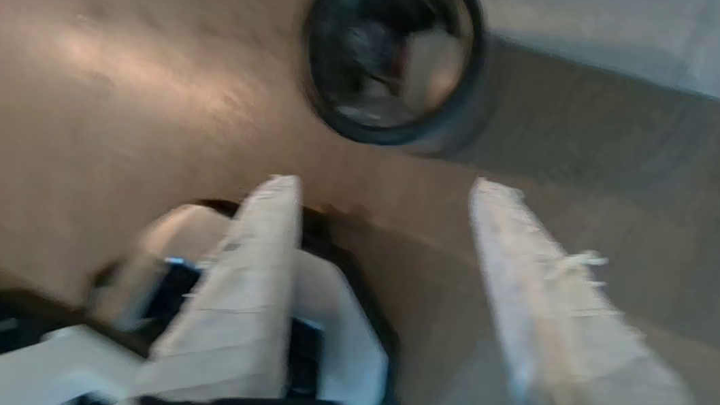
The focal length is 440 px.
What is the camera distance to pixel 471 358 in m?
0.787

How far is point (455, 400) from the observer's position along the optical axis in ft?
2.611

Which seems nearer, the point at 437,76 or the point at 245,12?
the point at 437,76

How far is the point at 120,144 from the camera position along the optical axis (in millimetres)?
976

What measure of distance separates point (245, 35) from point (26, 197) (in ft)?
2.308

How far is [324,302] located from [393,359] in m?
0.129

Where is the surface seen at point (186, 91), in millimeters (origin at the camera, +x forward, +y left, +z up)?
(927, 368, 234)

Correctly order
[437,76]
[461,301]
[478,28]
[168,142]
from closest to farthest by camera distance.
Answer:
[478,28]
[437,76]
[461,301]
[168,142]

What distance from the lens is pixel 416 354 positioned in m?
0.814

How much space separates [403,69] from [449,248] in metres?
0.335

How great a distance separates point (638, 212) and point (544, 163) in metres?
0.162

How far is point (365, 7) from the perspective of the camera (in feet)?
1.728

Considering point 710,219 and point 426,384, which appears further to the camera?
point 426,384

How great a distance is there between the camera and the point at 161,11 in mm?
941

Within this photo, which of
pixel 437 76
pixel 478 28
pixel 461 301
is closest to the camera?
pixel 478 28

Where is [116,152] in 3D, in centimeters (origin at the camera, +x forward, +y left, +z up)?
(98.1, 55.0, 11.2)

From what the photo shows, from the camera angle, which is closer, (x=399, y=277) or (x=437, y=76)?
(x=437, y=76)

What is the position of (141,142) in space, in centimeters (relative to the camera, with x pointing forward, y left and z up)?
(96.0, 48.3, 13.2)

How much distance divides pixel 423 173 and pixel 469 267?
0.186 meters

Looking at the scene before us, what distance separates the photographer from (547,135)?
0.737 meters

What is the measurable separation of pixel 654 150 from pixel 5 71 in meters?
1.432

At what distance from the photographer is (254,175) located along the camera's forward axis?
0.888m

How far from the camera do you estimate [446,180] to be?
2.582 ft
